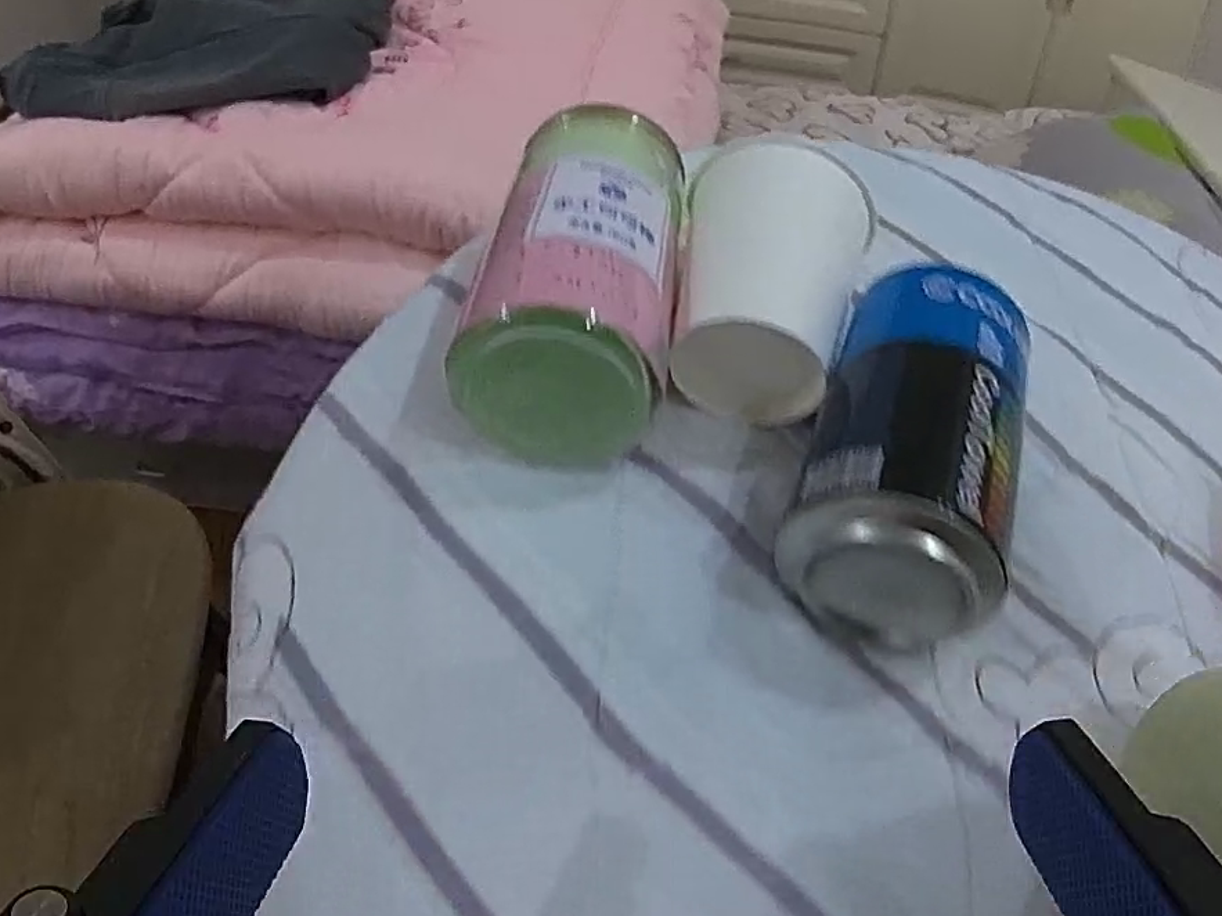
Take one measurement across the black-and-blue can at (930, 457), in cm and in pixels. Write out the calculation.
Real span ≈ 5.7 cm
Edges: (818, 420), (1015, 486)
Apparent span = √((1015 - 818)² + (486 - 420)²) = 208 px
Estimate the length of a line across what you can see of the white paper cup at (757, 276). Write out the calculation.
Real span ≈ 5.5 cm
Edges: (685, 260), (848, 298)
Apparent span = √((848 - 685)² + (298 - 260)²) = 167 px
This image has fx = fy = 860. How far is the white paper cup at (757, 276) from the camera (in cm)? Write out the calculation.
Depth = focal length · real span / apparent span = 860 · 5.5 / 167 = 28.3 cm
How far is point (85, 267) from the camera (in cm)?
75.7
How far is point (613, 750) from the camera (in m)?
0.213
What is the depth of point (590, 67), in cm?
91.3
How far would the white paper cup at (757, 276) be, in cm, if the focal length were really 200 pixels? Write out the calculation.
Depth = focal length · real span / apparent span = 200 · 5.5 / 167 = 6.6 cm
